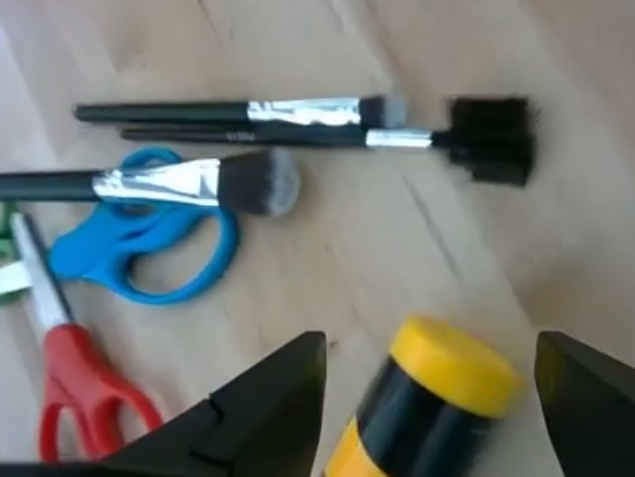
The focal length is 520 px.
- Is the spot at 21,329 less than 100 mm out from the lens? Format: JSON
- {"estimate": false}
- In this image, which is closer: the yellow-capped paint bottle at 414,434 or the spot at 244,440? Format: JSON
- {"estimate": "spot at 244,440"}
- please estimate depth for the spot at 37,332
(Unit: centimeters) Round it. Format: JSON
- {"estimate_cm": 23}
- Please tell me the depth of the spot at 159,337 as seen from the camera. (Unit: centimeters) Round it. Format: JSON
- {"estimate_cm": 20}
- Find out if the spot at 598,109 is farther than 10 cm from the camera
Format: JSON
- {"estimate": true}
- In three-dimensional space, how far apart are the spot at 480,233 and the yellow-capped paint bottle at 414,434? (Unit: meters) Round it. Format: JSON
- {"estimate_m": 0.06}
